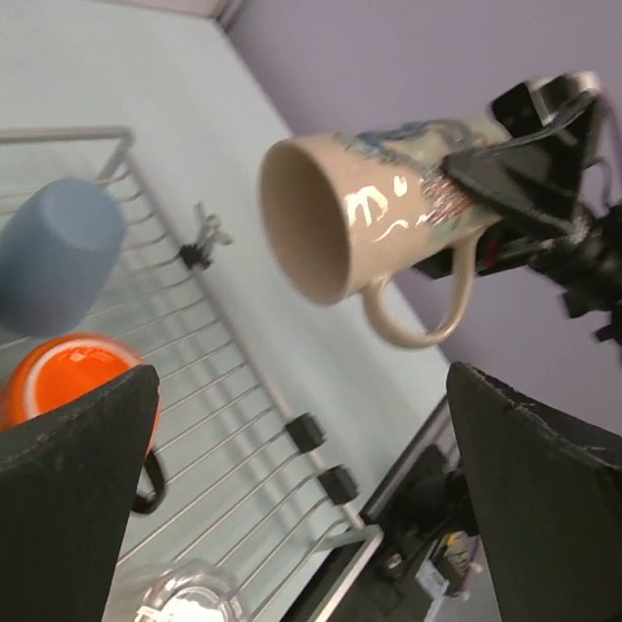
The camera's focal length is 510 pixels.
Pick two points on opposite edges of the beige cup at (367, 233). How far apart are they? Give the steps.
True size ~ 12.5 cm
Edge pixels: (267, 233), (481, 233)
Size in the image = 481 - 267 = 214 px
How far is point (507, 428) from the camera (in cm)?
10.3
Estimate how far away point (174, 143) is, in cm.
61.8
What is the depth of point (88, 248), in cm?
29.9
